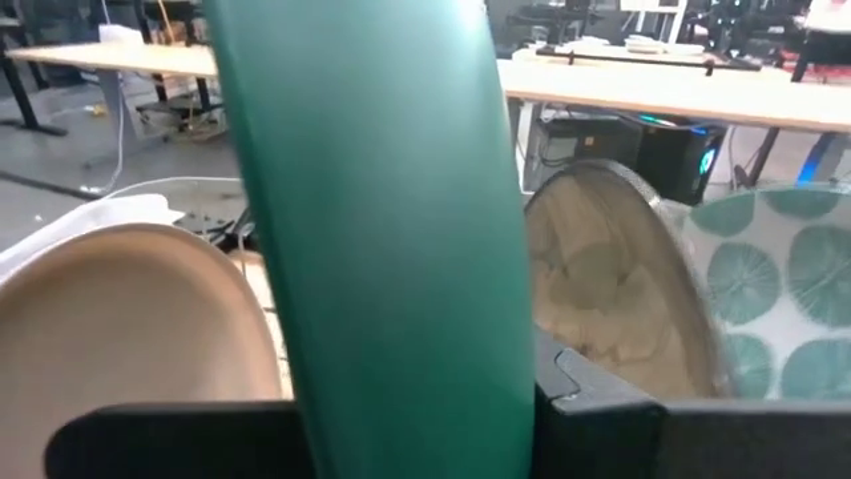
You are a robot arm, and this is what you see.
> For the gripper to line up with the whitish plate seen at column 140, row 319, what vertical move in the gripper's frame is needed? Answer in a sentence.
In the eye-in-hand camera, the up/down gap between the gripper's aim and the whitish plate seen at column 140, row 319 is 0.074 m down.
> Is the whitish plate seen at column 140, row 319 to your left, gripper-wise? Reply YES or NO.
YES
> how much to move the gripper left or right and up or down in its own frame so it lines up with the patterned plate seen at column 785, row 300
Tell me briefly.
It's 0.122 m right and 0.022 m down.
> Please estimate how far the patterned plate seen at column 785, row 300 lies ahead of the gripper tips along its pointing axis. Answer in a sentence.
The forward offset of the patterned plate seen at column 785, row 300 from the gripper's fingertips along the gripper's axis is 0.043 m.
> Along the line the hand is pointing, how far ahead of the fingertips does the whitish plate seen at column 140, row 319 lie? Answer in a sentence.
In the pointing direction, the distance still to close between the jaws and the whitish plate seen at column 140, row 319 is 0.113 m.
